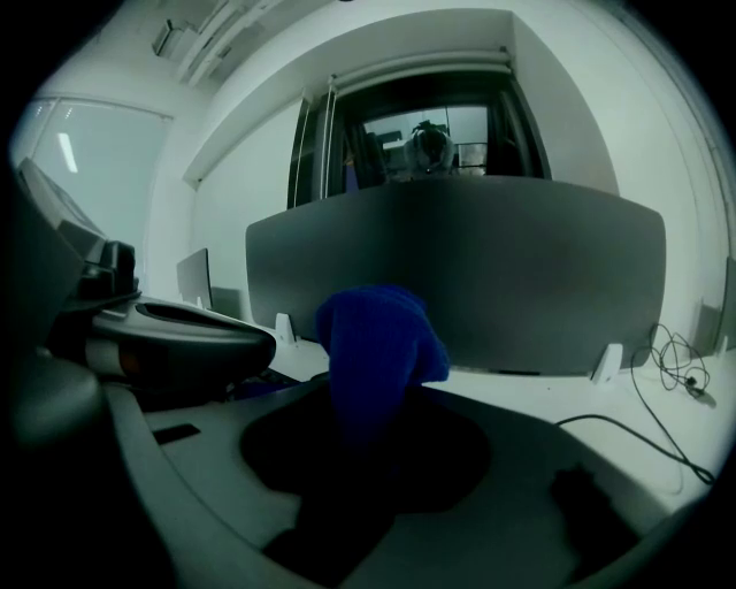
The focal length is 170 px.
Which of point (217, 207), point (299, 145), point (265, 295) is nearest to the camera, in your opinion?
point (265, 295)

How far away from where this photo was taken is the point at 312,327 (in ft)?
0.98

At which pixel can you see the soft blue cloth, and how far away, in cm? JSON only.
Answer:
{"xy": [373, 339], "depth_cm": 7.1}

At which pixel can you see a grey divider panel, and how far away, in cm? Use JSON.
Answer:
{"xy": [483, 276], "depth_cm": 17.8}

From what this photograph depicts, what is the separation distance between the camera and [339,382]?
0.07m

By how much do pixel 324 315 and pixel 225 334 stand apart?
2.33 inches

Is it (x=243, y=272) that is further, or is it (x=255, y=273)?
(x=243, y=272)

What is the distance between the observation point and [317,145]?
0.58m

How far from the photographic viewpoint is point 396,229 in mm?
212

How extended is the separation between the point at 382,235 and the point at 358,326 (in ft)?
0.58

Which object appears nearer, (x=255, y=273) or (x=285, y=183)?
(x=255, y=273)

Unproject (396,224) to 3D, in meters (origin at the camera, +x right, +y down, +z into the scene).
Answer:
(0.035, -0.091, 0.211)

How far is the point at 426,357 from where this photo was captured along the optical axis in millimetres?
79

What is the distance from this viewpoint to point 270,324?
0.35 metres

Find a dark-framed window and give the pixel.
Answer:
[426, 127]

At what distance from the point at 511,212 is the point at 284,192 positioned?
2.274 feet

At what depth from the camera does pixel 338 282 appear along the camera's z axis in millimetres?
260

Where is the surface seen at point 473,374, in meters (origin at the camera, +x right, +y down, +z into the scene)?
(0.143, 0.109, 0.205)

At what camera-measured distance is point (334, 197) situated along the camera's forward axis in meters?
0.24

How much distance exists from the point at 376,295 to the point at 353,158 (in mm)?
948
